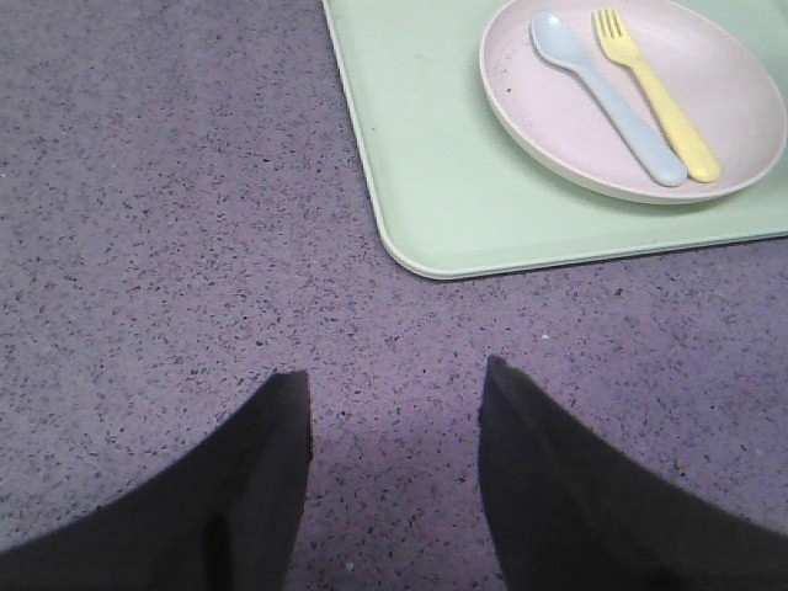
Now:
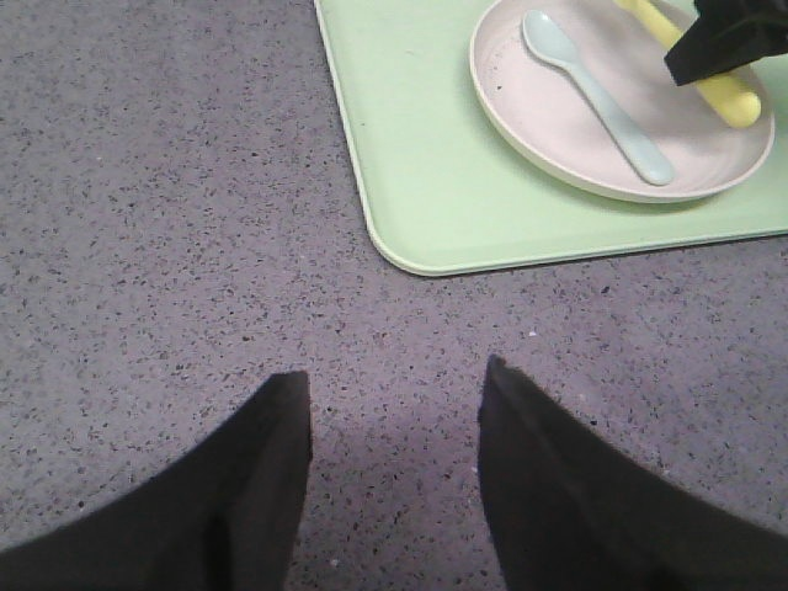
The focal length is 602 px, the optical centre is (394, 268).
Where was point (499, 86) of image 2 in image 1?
[508, 89]
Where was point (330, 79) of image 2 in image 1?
[340, 84]
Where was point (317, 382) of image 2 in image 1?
[330, 386]
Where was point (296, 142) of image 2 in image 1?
[307, 147]
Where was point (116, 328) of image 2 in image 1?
[131, 333]
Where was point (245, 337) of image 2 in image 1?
[259, 342]
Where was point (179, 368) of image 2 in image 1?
[194, 373]
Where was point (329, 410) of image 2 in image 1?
[343, 414]
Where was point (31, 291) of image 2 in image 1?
[48, 297]
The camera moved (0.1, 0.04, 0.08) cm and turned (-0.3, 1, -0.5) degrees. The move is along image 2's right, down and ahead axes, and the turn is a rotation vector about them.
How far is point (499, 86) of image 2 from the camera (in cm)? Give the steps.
In image 1: (508, 89)
Lens distortion: small
Without the rotation = (508, 89) rotated by (0.3, -1, 0.5) degrees = (499, 87)
Disparity in y = 87 - 86 = 1 px, too small to triangulate
Depth: about 40.4 cm
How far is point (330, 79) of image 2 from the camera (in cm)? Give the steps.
In image 1: (340, 84)
Lens distortion: small
Without the rotation = (340, 84) rotated by (0.3, -1, 0.5) degrees = (331, 80)
Disparity in x = 331 - 330 = 1 px, too small to triangulate
Depth: about 39.6 cm
